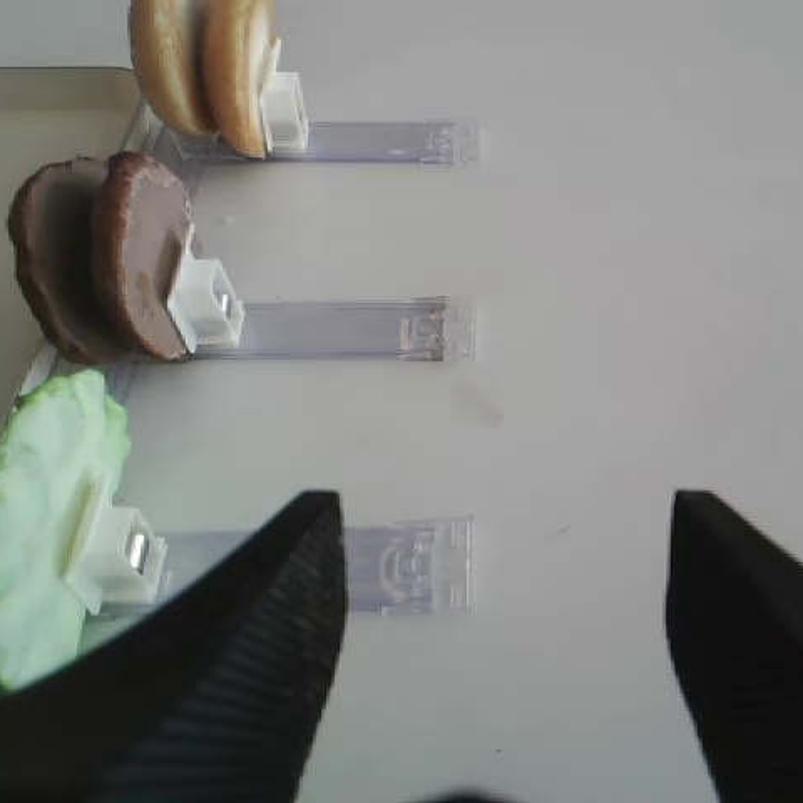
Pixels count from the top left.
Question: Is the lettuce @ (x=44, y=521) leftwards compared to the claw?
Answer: Yep

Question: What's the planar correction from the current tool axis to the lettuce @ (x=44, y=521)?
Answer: 15.1 cm left; 7.6 cm down

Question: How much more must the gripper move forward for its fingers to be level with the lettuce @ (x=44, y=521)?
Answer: 13.0 cm

